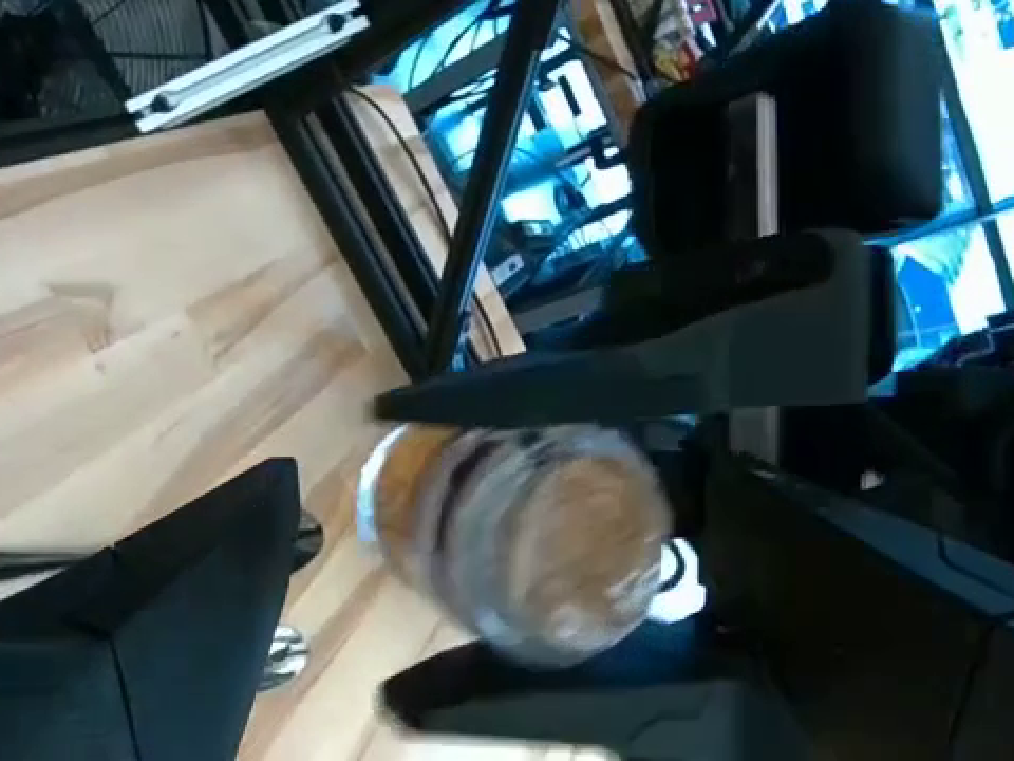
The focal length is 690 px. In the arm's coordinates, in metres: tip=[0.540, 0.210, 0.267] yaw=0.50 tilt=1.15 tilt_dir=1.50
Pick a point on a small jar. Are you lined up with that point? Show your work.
Small jar: at (512, 516)
Going straight down, the gripper lands at: (521, 495)
Offset right in the picture ≈ -0.009 m
Offset up in the picture ≈ -0.006 m
Picture right, in the arm's axes = (cos(yaw), sin(yaw)) = (cos(0.50), sin(0.50)) = (0.878, 0.479)
Picture up, in the arm's axes = (-sin(yaw), cos(yaw)) = (-0.479, 0.878)
Move = offset right · picture right + offset up · picture up = -0.009 · (0.878, 0.479) + (-0.006) · (-0.479, 0.878) = (-0.005, -0.010) m
Target = tip + move = (0.540, 0.210) + (-0.005, -0.010) = (0.535, 0.200) m
Distance to move = √((-0.005)² + (-0.010)²) = 0.011 m
Lined up (within 0.02 m)? 0.011 < 0.02, so yes
